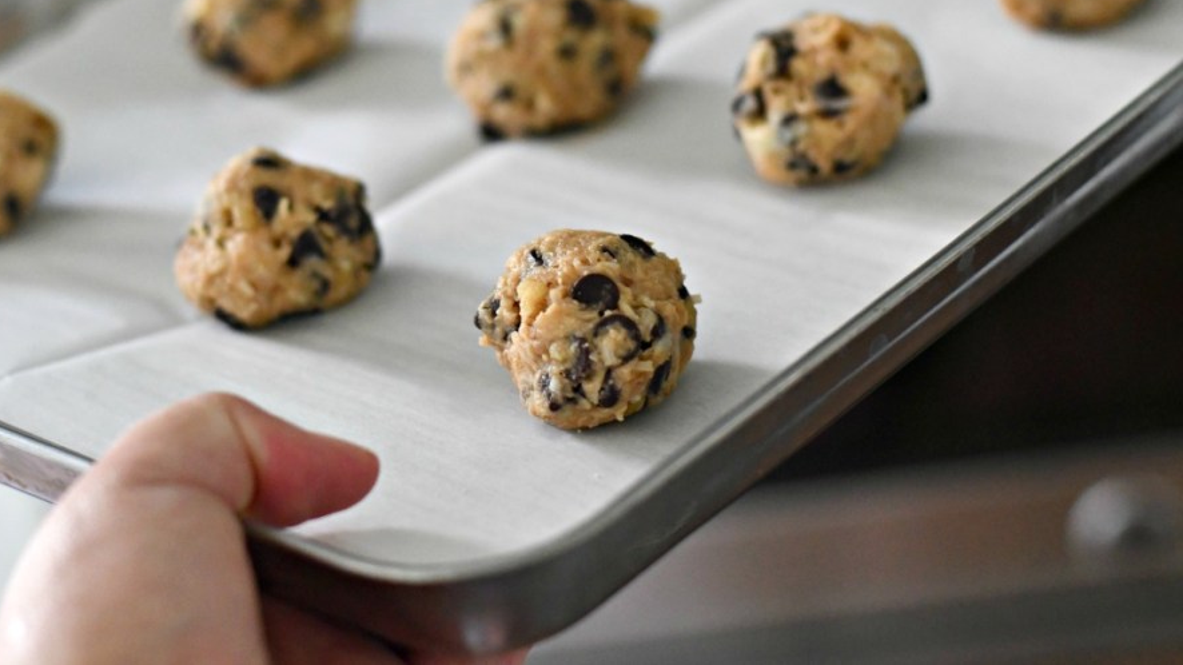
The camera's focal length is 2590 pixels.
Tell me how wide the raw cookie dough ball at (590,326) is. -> approx. 4.0 cm
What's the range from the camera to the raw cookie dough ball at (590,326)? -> approx. 47.3 cm
